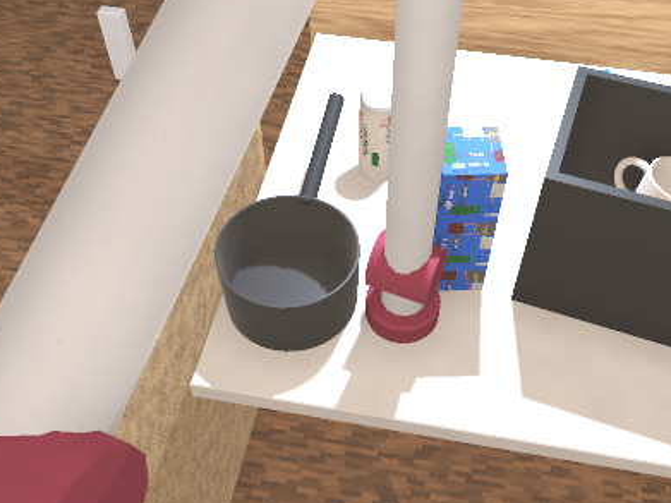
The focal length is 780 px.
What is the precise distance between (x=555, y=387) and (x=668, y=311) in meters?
0.156

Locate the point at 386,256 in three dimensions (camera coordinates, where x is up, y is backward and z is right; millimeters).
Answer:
(-6, -858, 57)

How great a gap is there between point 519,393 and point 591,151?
0.331 metres

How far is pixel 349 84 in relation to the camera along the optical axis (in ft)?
4.080

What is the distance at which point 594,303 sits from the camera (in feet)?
3.024

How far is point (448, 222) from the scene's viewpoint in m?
0.882

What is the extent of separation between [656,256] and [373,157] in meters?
0.403

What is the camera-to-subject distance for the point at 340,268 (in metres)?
1.006

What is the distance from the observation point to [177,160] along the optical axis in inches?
10.66

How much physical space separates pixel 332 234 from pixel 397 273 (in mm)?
155

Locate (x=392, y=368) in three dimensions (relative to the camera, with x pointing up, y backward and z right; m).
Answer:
(-0.137, -0.918, 0.067)

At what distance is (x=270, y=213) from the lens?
0.980 meters

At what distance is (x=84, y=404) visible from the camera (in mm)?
252

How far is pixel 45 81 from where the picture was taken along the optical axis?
8.989 feet
